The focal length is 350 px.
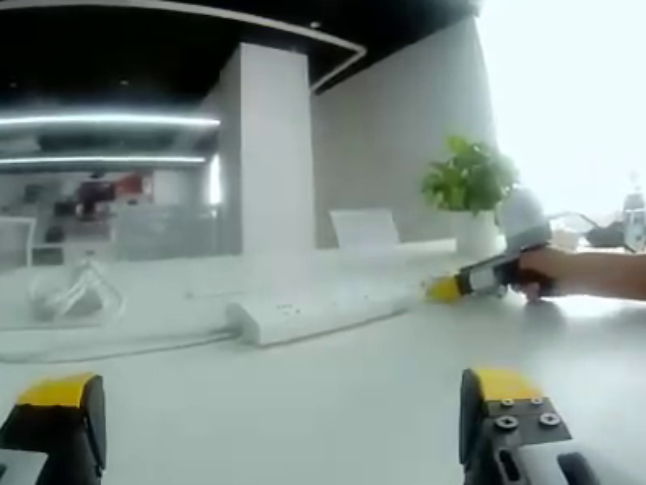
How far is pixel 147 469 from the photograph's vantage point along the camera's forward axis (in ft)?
0.39

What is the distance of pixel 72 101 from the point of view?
325.3cm

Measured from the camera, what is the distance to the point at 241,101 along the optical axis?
3239 mm

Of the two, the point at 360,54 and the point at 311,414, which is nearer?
the point at 311,414

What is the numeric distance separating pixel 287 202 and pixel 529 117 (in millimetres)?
2459

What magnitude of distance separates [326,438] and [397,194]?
3.09 metres

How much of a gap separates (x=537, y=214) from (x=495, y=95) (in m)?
2.32

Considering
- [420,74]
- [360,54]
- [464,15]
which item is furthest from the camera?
[360,54]

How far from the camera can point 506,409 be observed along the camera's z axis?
0.08 m

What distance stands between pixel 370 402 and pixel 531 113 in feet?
8.00

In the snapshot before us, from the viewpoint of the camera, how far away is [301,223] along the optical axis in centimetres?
364.1

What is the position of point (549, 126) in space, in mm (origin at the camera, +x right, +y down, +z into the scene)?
(1535, -708, 1831)

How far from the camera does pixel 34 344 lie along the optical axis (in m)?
0.22

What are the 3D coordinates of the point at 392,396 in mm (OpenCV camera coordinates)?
(47, 97, 201)

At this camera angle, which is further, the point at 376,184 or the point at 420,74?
the point at 376,184

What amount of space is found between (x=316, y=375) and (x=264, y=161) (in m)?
3.33

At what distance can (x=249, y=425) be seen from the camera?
0.17m

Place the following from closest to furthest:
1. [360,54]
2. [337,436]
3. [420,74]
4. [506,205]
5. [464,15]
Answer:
[337,436], [506,205], [464,15], [420,74], [360,54]

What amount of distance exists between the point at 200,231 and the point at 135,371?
4.109ft

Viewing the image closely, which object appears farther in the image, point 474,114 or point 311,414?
point 474,114

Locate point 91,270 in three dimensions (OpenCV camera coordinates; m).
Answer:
(-0.316, 0.046, 0.399)

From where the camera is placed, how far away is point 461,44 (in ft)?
7.58

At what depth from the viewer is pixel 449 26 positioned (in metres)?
2.36
